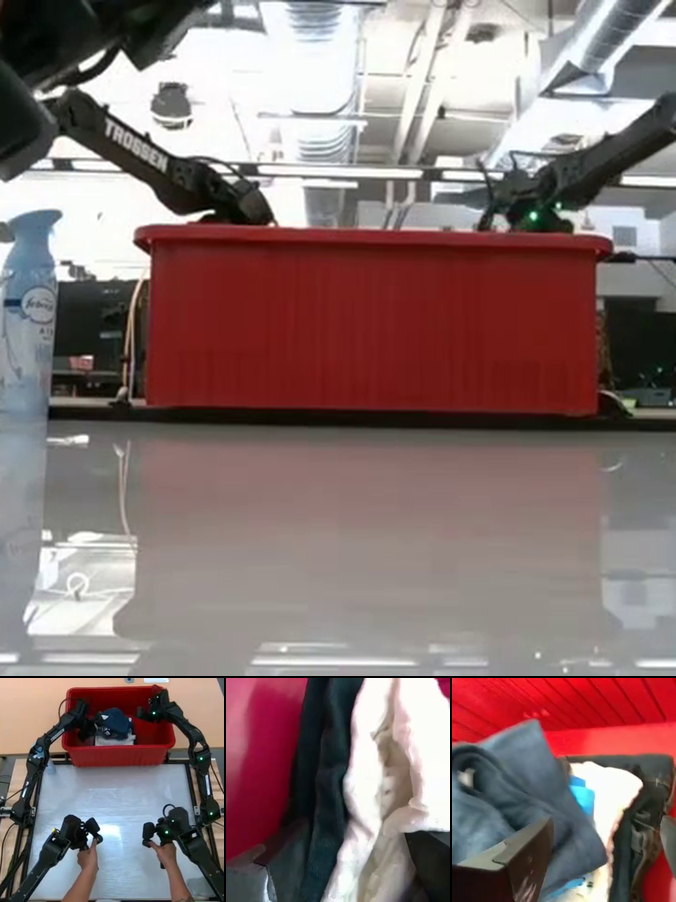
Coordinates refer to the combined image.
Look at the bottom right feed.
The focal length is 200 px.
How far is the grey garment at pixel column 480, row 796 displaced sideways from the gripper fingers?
It comes to 0.095 metres to the left.
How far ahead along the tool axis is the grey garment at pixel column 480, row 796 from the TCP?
Something like 0.048 metres.
